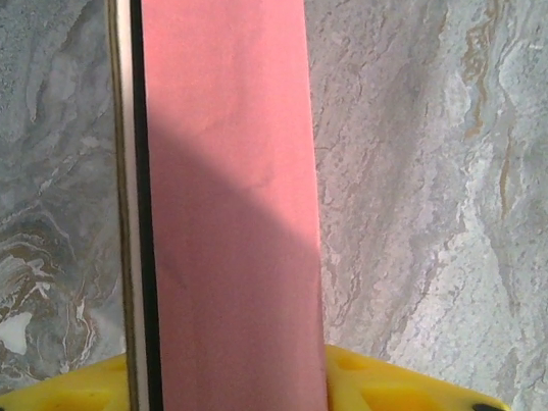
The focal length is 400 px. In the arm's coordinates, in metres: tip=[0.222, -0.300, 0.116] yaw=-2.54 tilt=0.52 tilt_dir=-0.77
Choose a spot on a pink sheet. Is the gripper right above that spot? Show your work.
Pink sheet: pixel (236, 217)
Where the gripper would land: (234, 368)
Gap right in the picture ~ 0.004 m
Gap up in the picture ~ 0.032 m
Picture right, in the arm's axes = (cos(yaw), sin(yaw)) = (cos(-2.54), sin(-2.54)) = (-0.824, -0.566)
Picture up, in the arm's axes = (-sin(yaw), cos(yaw)) = (0.566, -0.824)
Move = gap right * picture right + gap up * picture up = 0.004 * (-0.824, -0.566) + 0.032 * (0.566, -0.824) = (0.015, -0.029) m
New position = tip + move = (0.222, -0.300) + (0.015, -0.029) = (0.237, -0.329) m
Length of the move = sqrt(0.015**2 + (-0.029)**2) = 0.033 m
Lined up (within 0.02 m)? 0.033 >= 0.02, so no
